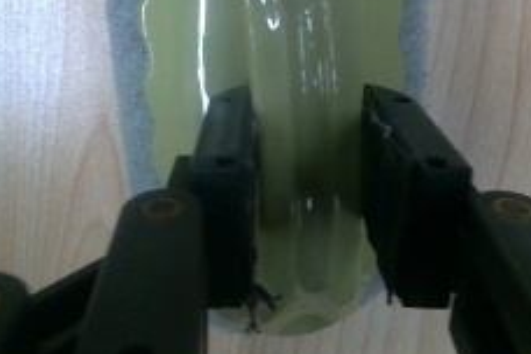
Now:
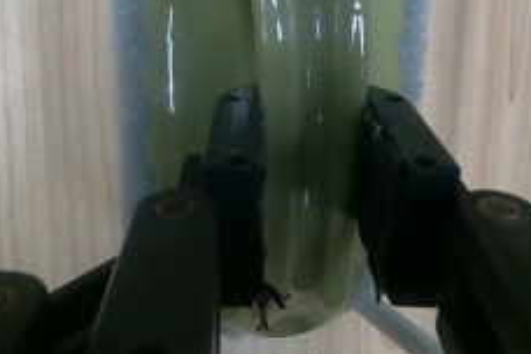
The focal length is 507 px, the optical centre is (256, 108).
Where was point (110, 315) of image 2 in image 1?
on the gripper
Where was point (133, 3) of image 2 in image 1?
moved
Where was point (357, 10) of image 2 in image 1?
moved
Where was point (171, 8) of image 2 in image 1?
moved
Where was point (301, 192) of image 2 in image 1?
moved
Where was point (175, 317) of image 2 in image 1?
on the gripper
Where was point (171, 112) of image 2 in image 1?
moved
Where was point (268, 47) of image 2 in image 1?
moved
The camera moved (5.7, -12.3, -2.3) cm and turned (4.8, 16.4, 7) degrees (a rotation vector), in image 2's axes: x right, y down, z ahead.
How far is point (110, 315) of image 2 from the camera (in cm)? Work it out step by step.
Same point in image 1: it moves with the camera, so can't triangulate
Depth ≈ 5.3 cm
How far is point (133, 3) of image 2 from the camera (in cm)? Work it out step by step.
Same point in image 1: it moved, so can't triangulate
Depth ≈ 10.1 cm
